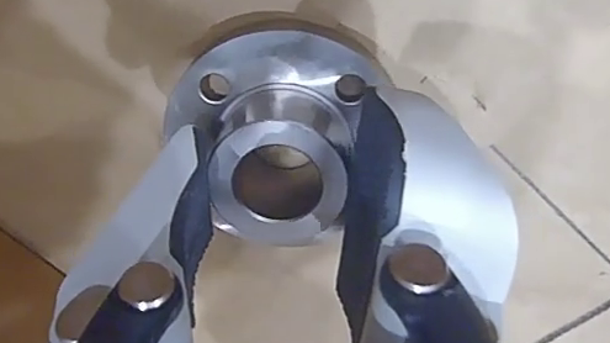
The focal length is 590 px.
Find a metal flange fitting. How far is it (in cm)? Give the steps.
Pixel: (275, 101)
Edge pixels: (232, 233), (296, 30)
Apparent size = √((296 − 232)² + (233 − 30)²) = 213 px
Actual size ≈ 4.4 cm
Distance = focal length × actual size / apparent size = 590 × 4.4 / 213 = 12.2 cm
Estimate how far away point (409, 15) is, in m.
0.125
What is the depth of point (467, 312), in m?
0.082
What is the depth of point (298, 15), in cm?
12.7
